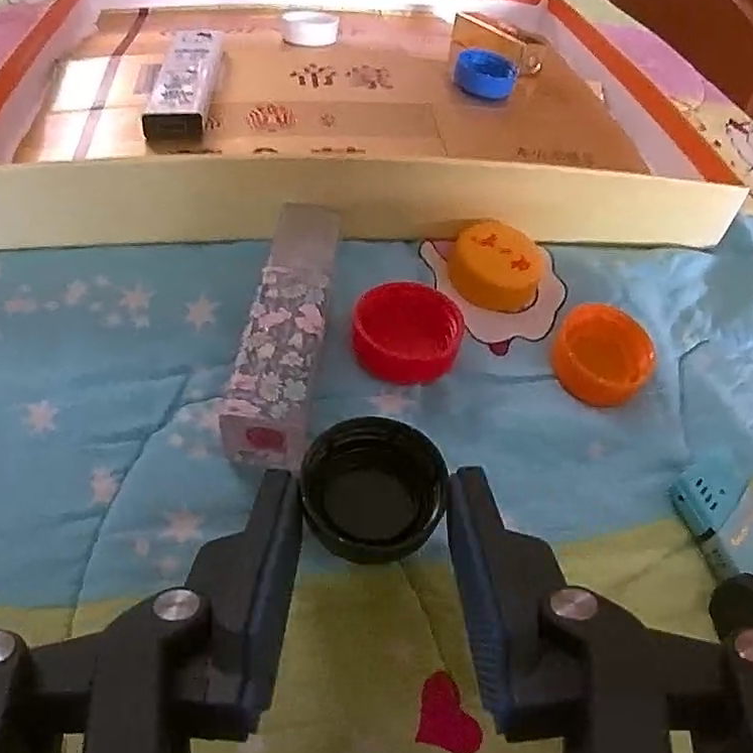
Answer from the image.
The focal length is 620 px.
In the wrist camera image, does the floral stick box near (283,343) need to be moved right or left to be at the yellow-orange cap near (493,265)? right
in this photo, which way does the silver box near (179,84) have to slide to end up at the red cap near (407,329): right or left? right
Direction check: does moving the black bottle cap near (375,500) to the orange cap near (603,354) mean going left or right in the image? right
